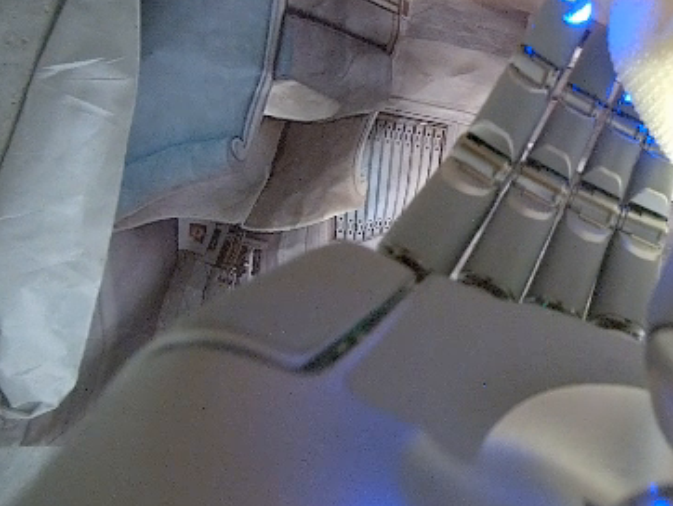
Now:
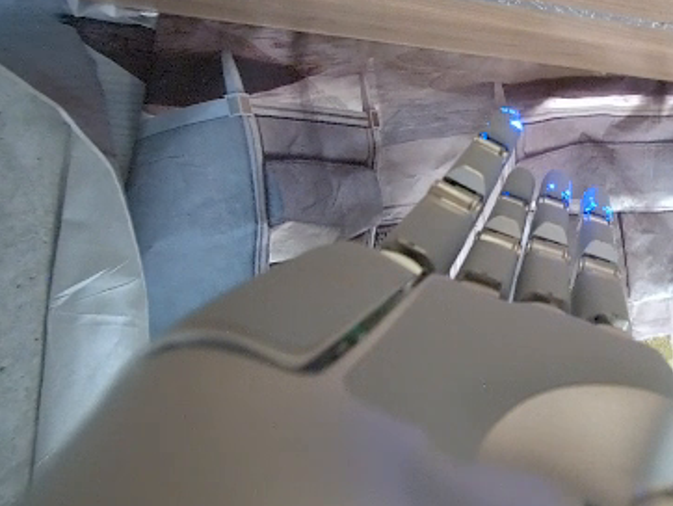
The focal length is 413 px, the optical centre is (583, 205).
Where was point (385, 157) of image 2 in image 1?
[405, 48]
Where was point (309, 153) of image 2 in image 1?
[331, 20]
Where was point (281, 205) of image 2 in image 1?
[290, 62]
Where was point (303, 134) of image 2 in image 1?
[331, 0]
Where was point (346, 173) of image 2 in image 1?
[363, 52]
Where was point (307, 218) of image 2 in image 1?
[312, 83]
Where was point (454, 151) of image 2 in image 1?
[475, 67]
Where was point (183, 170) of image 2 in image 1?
out of view
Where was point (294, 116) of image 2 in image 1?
out of view
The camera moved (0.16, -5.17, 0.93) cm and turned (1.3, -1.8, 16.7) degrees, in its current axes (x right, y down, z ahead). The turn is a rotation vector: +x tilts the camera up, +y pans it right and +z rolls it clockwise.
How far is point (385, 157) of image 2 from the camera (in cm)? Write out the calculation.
Same point in image 1: (405, 48)
Lens distortion: small, but non-square pixels can throw off triangulation
Depth by eye ≈ 59.3 cm
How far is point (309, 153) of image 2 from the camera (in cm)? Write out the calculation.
Same point in image 1: (331, 20)
Lens distortion: small, but non-square pixels can throw off triangulation
Depth by eye ≈ 60.4 cm
